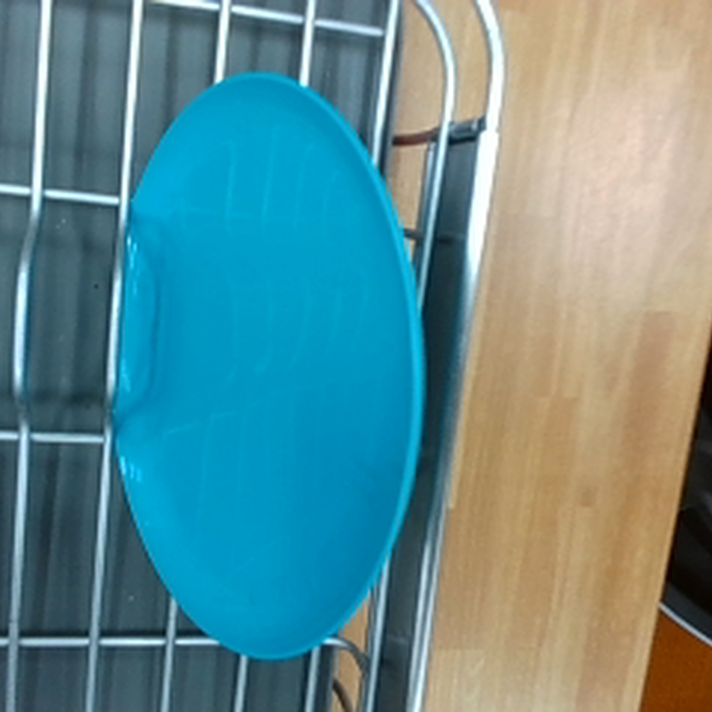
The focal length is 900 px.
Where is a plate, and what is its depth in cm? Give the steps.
Position in the image: (268, 357)
Endpoints: (254, 657), (285, 79)
Size in the image = √((285 - 254)² + (657 - 79)²) = 579 px
Actual size ≈ 17.1 cm
Depth = focal length × actual size / size in the image = 900 × 17.1 / 579 = 26.6 cm
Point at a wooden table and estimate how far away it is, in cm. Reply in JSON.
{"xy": [603, 327], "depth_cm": 43.2}
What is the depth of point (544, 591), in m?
0.455
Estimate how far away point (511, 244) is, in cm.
41.5
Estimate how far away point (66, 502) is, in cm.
36.6
